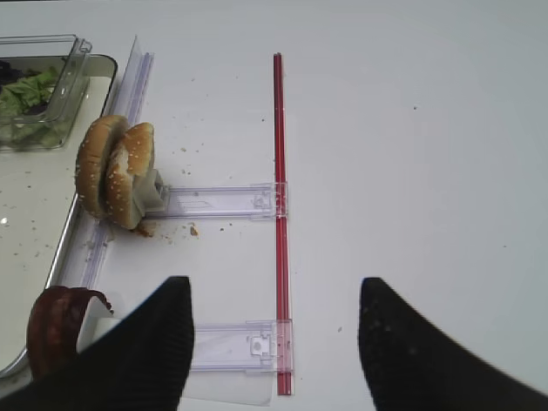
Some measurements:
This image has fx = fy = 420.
Prompt: For this image, determine the depth of point (84, 199). Measure in inches. Tell me briefly.
Response: I'd say 13.2 inches.

Prompt: Is point (451, 89) nearer the camera than point (347, 387), or is it the reverse? Tell me briefly.
Response: That's point (347, 387).

Prompt: Estimate how far point (409, 202) lies from point (445, 133) in the physical scene. Measure in inches. Tell me briefly.
Response: Straight line: 4.1 inches.

Prompt: Point (116, 259) is how far from the camera? Measure in inches. Tell me briefly.
Response: Close to 14.8 inches.

Prompt: Point (347, 387) to point (116, 259), how far? Measure in inches. Tell me briefly.
Response: Straight line: 8.6 inches.

Prompt: please estimate depth for point (409, 202)
Measure in inches. Tell me briefly.
Response: That's 15.9 inches.

Prompt: Where along the depth axis is point (445, 133), counting from the camera? Measure in inches. Tell me briefly.
Response: 17.8 inches or so.

